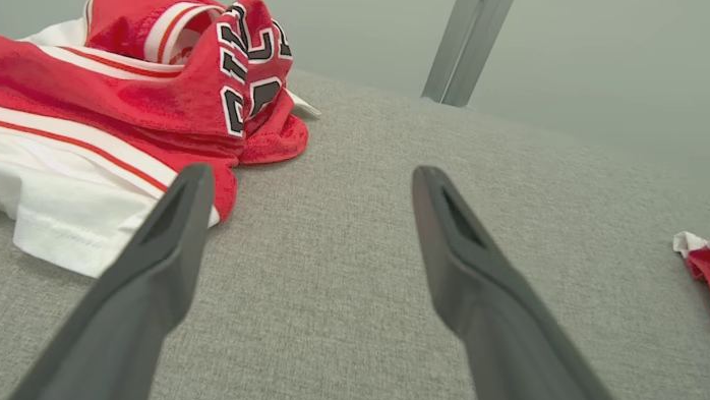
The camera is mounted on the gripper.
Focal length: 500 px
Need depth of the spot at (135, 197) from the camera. 21.5 centimeters.
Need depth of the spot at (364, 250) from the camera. 27.2 centimeters.
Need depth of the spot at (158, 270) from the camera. 7.6 centimeters.
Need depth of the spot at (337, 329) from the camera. 23.1 centimeters.
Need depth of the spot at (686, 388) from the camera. 26.0 centimeters.
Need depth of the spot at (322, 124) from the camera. 36.7 centimeters.
